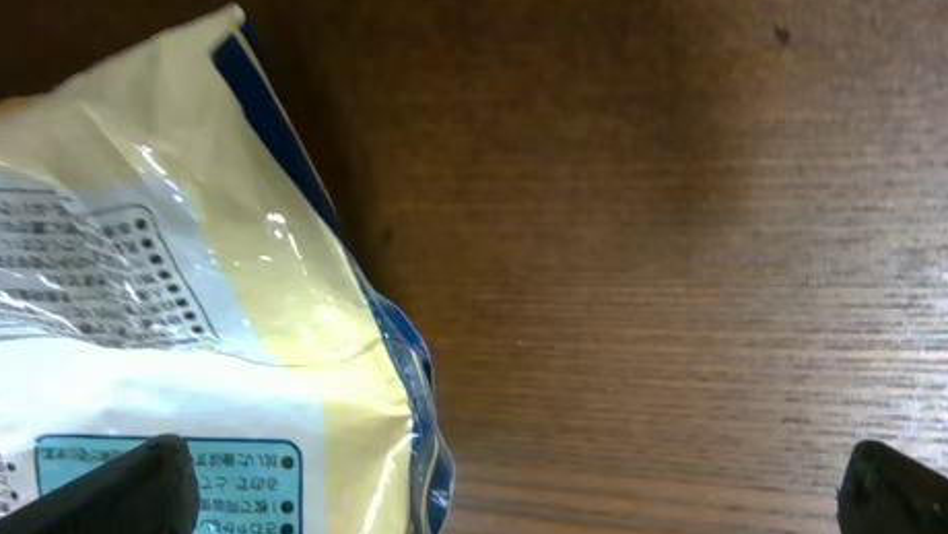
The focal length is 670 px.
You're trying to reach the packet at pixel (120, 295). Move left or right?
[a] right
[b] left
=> b
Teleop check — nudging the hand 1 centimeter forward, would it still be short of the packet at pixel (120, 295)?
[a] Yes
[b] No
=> a
